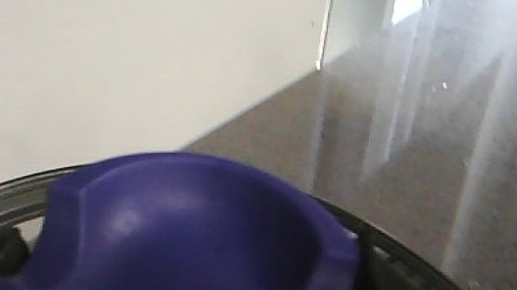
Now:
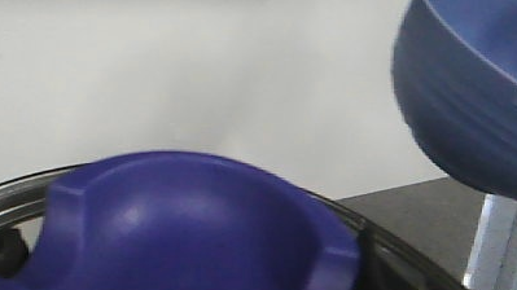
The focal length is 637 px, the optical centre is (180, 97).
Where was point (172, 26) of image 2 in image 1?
out of view
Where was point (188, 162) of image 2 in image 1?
moved
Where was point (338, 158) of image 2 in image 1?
[177, 100]
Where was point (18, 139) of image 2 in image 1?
out of view
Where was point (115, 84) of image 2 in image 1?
out of view
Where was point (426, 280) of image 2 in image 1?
on the gripper
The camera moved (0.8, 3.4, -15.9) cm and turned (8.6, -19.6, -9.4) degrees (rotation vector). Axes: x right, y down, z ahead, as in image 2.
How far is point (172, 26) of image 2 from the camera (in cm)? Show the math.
Same point in image 1: out of view, so can't triangulate
Depth ≈ 53.7 cm
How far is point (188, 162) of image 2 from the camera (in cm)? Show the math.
Same point in image 1: it moved, so can't triangulate
Depth ≈ 12.1 cm
